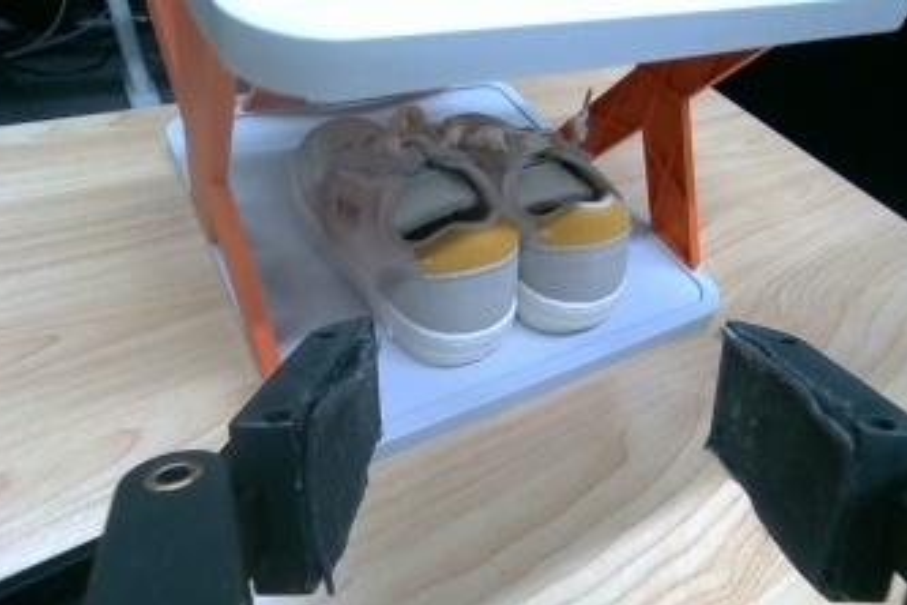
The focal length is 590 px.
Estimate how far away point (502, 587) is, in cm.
21.9
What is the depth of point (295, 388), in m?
0.076
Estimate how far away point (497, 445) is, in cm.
25.8
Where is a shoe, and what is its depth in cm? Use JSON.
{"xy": [407, 224], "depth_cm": 26.5}
